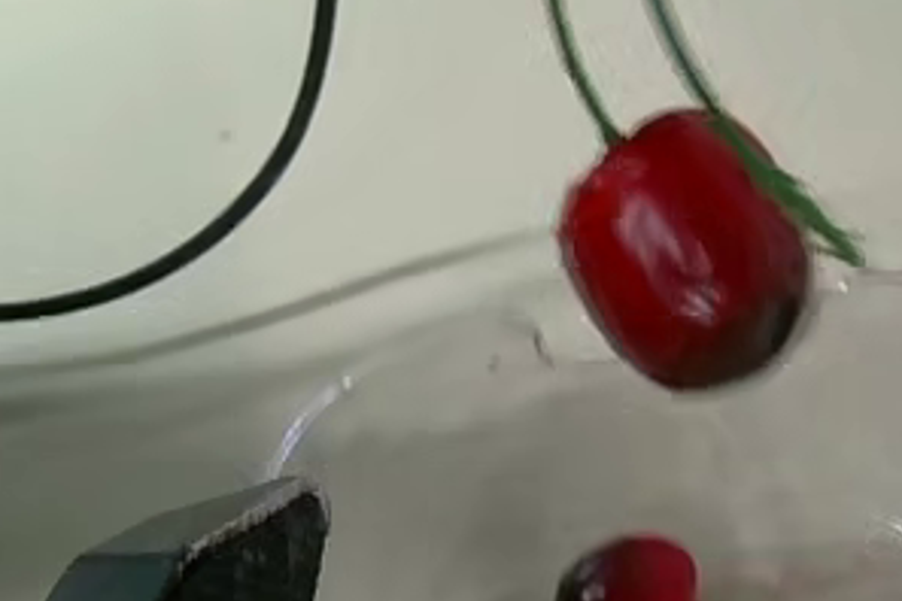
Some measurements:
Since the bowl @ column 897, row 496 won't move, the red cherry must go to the right in the image to meet it.
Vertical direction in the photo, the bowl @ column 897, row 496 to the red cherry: up.
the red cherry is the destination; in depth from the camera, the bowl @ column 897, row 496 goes closer
